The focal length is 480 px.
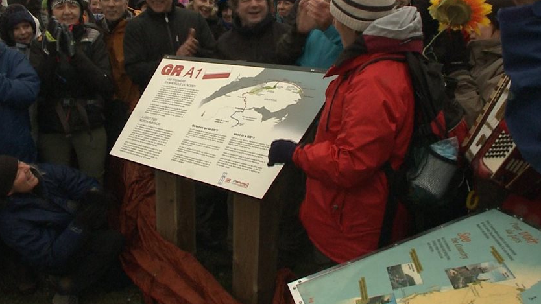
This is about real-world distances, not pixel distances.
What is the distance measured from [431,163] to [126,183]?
2998mm

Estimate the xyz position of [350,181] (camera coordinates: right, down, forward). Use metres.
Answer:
(0.35, 0.13, 2.16)

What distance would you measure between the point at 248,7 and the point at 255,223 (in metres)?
1.86

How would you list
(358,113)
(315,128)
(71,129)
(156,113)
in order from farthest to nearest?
(71,129)
(156,113)
(315,128)
(358,113)

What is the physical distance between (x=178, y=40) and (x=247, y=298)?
2475 millimetres

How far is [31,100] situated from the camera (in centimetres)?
367

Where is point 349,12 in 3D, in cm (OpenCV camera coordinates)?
(38, -67, 232)

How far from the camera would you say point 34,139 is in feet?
13.8

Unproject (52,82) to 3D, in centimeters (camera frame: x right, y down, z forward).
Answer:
(-188, -60, 404)

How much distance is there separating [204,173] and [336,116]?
912mm

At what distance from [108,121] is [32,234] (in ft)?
4.95

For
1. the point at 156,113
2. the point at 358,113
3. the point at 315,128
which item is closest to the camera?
the point at 358,113

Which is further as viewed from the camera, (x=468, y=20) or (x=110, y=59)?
(x=110, y=59)

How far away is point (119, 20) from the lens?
4.76 metres

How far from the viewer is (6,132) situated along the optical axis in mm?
3656

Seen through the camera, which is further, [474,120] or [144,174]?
[144,174]

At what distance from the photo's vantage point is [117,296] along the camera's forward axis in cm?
382

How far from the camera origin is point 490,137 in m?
2.03

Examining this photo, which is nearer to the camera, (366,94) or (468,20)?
(366,94)

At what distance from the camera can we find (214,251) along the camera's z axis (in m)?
4.39

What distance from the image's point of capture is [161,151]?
310 cm

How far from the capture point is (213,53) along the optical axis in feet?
14.0

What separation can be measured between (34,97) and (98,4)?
3712 mm
